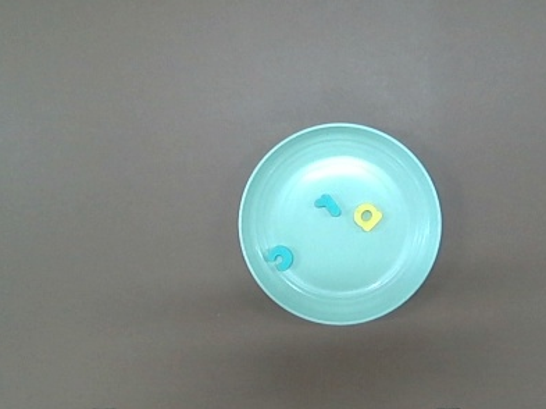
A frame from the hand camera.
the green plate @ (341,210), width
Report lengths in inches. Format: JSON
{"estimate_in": 7.7}
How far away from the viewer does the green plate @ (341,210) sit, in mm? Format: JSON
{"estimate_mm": 539}
